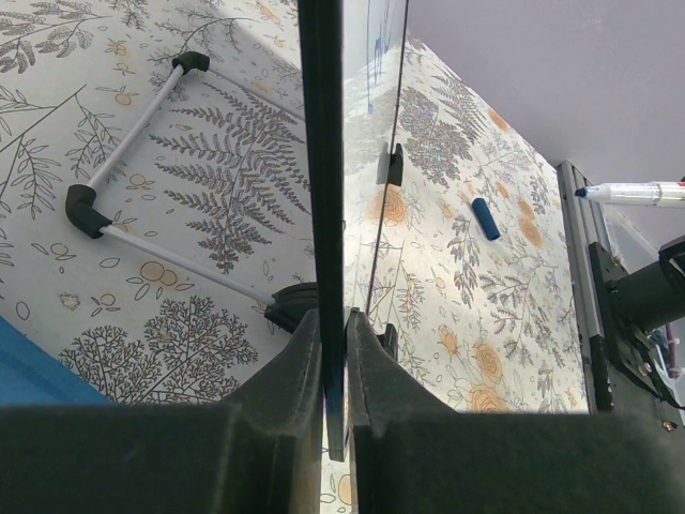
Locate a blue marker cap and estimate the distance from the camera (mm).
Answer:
[486, 217], 434 mm

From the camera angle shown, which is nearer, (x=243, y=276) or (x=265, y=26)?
(x=243, y=276)

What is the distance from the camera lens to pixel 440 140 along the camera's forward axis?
0.485 metres

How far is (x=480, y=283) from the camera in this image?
37.4cm

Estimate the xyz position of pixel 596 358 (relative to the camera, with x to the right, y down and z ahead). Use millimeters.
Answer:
(233, 93, 418)

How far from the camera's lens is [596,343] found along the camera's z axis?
1.410 ft

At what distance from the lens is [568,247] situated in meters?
0.547

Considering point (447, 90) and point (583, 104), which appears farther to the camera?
point (583, 104)

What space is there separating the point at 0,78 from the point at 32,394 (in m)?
0.156

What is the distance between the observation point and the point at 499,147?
58.6 centimetres

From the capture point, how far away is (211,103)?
0.969ft

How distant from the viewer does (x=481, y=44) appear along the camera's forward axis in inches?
26.47

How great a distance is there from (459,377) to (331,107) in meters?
0.254

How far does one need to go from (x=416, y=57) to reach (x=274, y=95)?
1.019 ft

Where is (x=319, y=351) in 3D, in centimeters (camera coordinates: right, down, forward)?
(-0.5, 2.2, 10.6)

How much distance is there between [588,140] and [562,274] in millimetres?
335

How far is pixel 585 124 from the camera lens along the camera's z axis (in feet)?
2.294

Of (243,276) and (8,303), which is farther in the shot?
(243,276)
